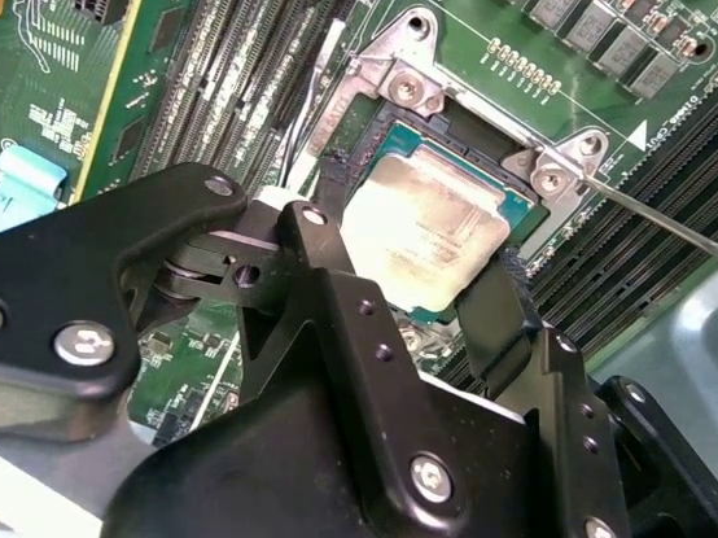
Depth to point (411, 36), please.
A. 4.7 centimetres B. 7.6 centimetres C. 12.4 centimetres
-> C
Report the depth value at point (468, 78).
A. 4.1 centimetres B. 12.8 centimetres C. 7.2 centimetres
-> B
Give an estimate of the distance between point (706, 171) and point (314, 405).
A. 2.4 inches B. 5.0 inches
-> B
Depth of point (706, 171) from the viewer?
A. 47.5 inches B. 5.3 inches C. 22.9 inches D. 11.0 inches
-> B
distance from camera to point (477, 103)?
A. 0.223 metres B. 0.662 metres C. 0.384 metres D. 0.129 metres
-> D
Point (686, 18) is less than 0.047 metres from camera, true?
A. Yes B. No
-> B
